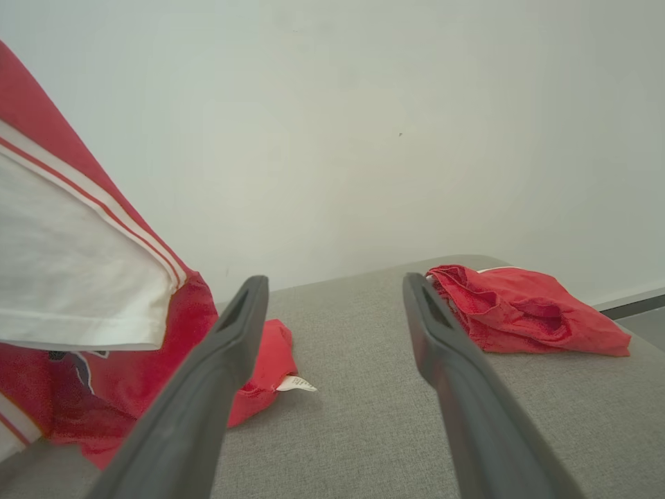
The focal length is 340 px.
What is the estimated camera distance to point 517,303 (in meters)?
0.301

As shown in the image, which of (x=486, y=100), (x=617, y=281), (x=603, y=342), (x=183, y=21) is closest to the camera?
(x=603, y=342)

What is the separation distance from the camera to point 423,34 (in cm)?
60.7

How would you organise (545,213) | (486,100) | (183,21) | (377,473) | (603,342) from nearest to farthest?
(377,473)
(603,342)
(183,21)
(486,100)
(545,213)

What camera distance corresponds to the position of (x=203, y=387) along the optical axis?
0.227ft

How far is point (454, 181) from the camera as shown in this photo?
0.678 meters

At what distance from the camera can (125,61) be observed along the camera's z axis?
581 millimetres

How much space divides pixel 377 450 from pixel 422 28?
66.2cm

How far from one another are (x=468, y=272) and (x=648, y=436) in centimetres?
18.2

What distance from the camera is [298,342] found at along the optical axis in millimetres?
375

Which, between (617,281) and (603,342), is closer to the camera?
(603,342)

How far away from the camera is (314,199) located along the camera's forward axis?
66.3 centimetres

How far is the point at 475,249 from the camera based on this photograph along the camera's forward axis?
0.722 meters

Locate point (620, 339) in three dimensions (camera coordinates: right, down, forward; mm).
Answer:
(264, 81, 284)

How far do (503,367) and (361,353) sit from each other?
0.134 m

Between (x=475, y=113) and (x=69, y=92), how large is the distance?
0.716 metres

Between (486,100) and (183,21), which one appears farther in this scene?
(486,100)

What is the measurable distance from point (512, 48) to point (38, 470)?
2.878ft

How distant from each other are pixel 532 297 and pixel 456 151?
0.419m

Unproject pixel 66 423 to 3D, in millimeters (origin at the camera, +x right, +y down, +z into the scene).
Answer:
(-236, 154, 290)

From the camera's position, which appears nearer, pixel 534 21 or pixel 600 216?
pixel 534 21

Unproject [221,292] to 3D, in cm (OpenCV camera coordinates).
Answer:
(-22.5, 8.7, 69.2)

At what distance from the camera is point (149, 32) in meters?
0.574
